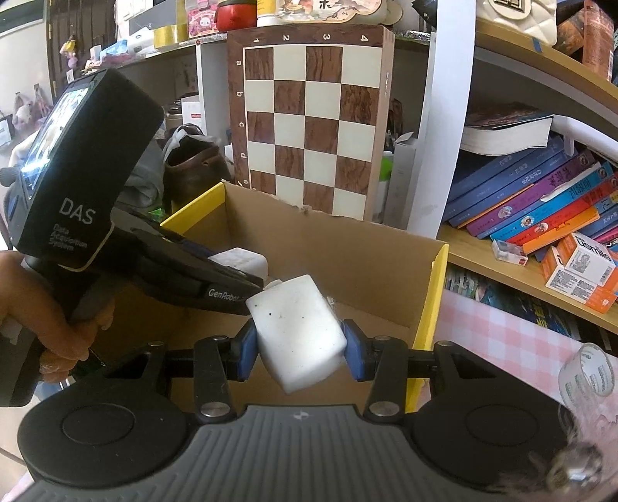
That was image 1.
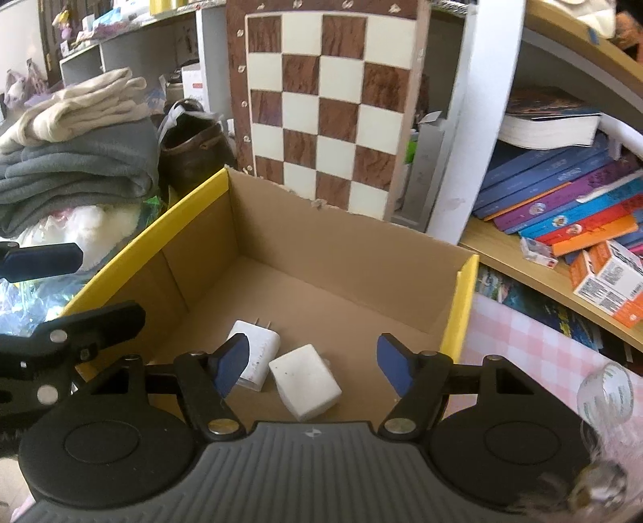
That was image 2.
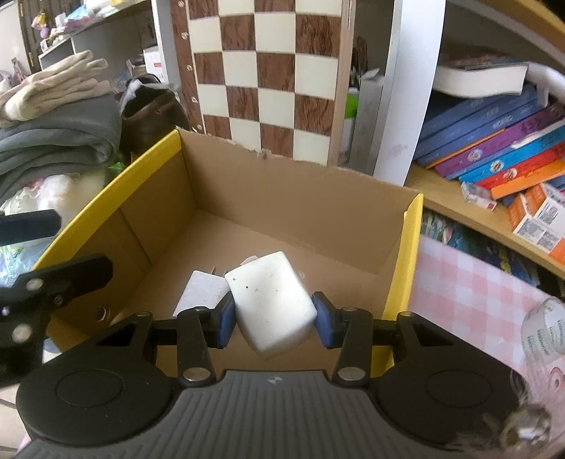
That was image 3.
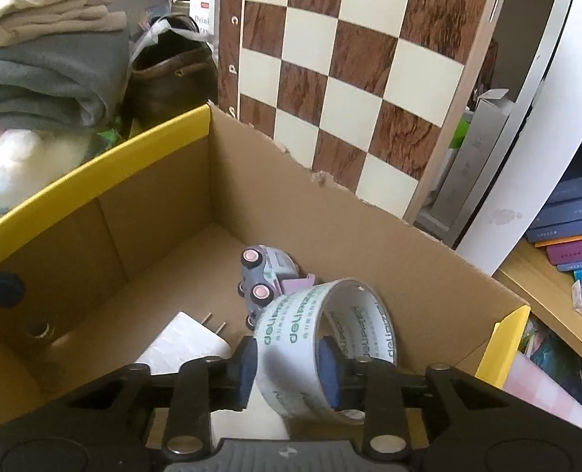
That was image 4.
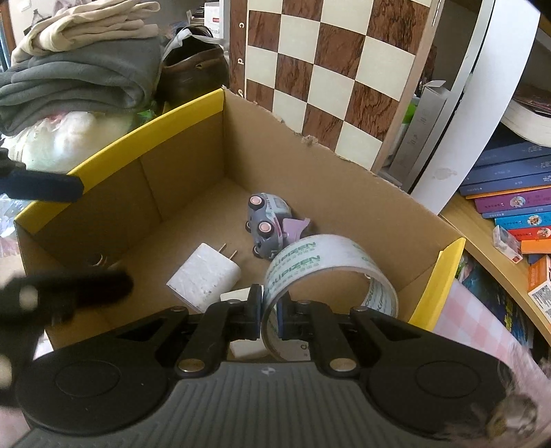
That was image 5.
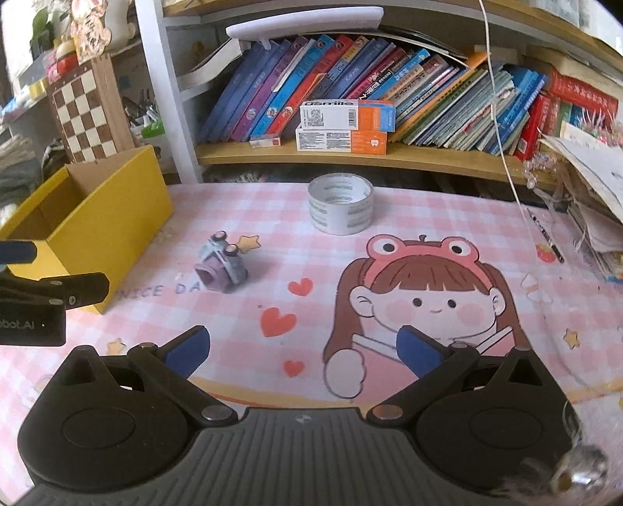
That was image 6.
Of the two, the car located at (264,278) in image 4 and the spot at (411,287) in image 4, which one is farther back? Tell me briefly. That's the car located at (264,278) in image 4.
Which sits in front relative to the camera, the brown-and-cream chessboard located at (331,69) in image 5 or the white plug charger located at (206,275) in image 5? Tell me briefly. I'd say the brown-and-cream chessboard.
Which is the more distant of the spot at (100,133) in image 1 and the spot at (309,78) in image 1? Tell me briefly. I'd go with the spot at (309,78) in image 1.
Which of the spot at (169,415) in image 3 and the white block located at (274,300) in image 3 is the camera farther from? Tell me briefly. The white block located at (274,300) in image 3 is farther.
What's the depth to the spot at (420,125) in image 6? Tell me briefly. The depth is 43.1 centimeters.
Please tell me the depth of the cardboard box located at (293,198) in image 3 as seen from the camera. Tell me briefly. The camera is 24.1 centimeters from the cardboard box located at (293,198) in image 3.
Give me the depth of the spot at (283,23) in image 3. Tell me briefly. I'd say 13.4 centimeters.
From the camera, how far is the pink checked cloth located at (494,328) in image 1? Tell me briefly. Approximately 29.3 centimeters.
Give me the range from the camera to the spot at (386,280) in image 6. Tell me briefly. Depth: 29.4 centimeters.
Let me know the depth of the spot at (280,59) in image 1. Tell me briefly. About 20.0 centimeters.
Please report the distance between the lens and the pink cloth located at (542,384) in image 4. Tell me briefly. The depth is 23.1 centimeters.
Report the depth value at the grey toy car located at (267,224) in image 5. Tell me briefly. Looks like 21.8 centimeters.
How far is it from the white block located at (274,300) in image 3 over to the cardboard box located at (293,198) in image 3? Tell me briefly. About 13.2 centimeters.
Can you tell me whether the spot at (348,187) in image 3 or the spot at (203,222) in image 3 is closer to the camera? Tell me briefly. The spot at (348,187) in image 3 is nearer the lens.
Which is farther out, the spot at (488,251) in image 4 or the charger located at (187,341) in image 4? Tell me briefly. Probably the spot at (488,251) in image 4.
